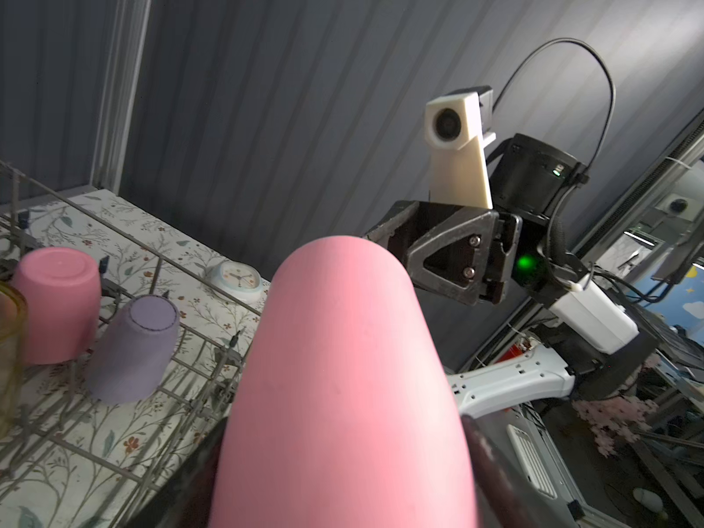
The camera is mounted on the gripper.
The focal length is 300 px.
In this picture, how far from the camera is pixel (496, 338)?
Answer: 77.2 centimetres
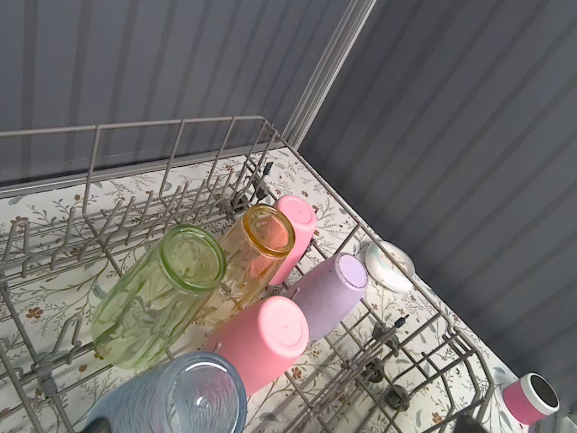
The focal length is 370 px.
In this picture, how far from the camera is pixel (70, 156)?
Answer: 55.1 centimetres
